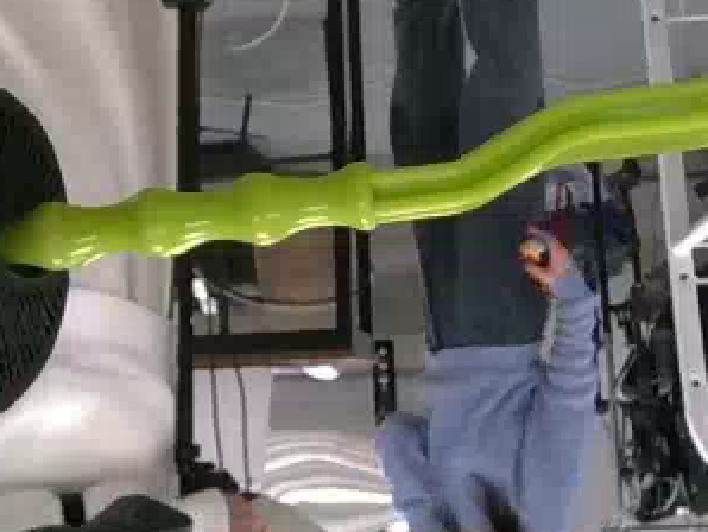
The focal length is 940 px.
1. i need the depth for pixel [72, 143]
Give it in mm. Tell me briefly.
Looking through the camera, pixel [72, 143] is about 1179mm away.
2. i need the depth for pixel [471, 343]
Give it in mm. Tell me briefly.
Looking through the camera, pixel [471, 343] is about 1829mm away.
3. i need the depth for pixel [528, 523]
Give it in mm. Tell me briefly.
Looking through the camera, pixel [528, 523] is about 1821mm away.
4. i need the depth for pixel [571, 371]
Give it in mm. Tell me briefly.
Looking through the camera, pixel [571, 371] is about 1758mm away.
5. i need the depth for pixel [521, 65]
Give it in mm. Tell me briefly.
Looking through the camera, pixel [521, 65] is about 1738mm away.
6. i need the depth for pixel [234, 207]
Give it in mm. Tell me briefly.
Looking through the camera, pixel [234, 207] is about 197mm away.
